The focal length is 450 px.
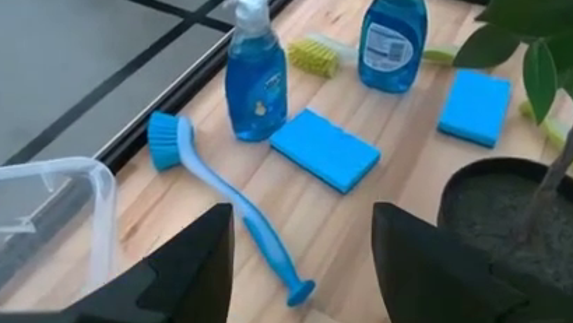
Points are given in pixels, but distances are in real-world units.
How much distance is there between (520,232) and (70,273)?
37.5cm

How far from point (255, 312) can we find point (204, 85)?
0.303 meters

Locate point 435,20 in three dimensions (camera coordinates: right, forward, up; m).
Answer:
(0.215, 0.661, 0.206)

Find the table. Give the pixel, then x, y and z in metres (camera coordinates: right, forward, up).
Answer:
[203,221], at (-0.017, 0.094, -0.012)

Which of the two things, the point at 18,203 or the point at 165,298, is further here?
the point at 18,203

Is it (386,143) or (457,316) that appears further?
(386,143)

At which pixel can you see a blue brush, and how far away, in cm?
(220, 185), 44.9 cm

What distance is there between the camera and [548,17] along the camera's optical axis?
13.8 centimetres

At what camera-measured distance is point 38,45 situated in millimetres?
2065

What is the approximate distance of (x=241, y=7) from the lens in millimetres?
399

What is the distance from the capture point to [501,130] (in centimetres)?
51.6

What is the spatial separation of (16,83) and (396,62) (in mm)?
1897

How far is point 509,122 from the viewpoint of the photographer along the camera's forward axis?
0.526 metres

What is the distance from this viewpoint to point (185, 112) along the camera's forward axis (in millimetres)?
543

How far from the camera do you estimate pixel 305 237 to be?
0.432 m

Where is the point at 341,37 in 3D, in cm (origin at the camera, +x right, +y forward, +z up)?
(7.7, 63.9, 17.6)

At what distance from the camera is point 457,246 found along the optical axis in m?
0.082

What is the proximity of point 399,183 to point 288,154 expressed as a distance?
4.64 inches
